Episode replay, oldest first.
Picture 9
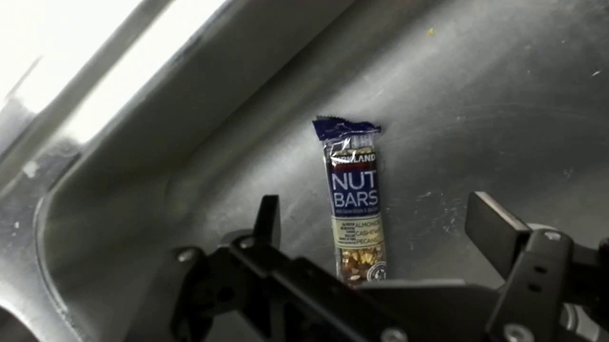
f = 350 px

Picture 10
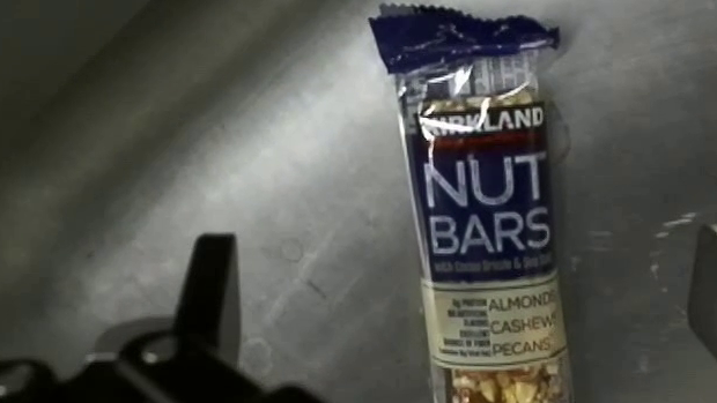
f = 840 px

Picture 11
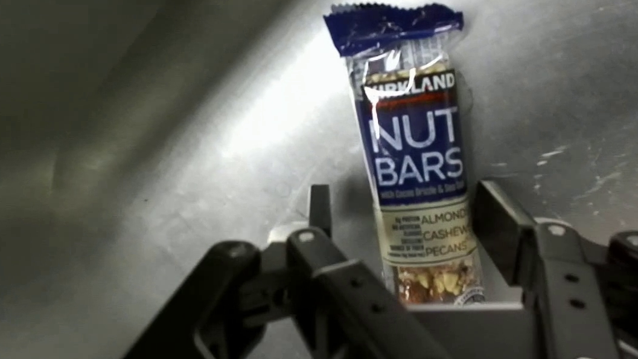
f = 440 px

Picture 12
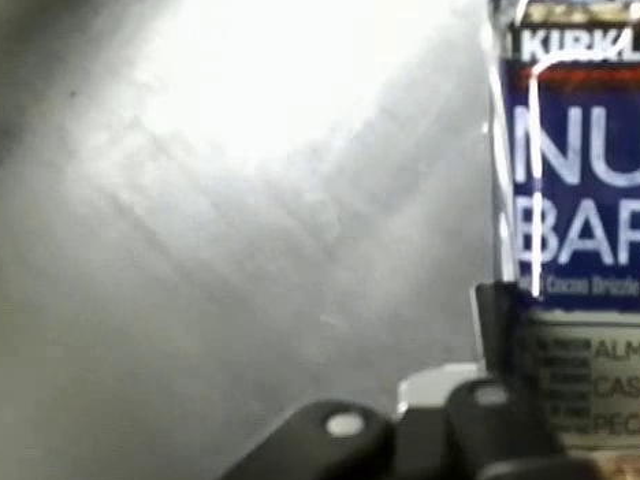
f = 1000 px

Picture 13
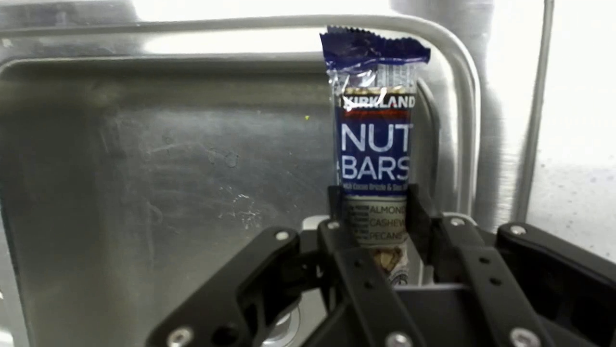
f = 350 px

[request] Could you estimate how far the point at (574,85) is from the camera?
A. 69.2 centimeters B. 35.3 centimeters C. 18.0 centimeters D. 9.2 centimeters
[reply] C.
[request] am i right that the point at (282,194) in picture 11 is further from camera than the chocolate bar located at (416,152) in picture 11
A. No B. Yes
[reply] B.
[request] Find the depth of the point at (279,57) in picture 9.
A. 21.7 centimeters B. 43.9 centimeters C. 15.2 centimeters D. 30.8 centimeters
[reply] A.
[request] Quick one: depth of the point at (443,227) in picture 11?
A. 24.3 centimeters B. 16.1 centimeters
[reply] B.
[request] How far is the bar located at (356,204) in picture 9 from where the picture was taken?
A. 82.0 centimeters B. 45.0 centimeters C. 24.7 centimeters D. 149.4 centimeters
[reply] C.
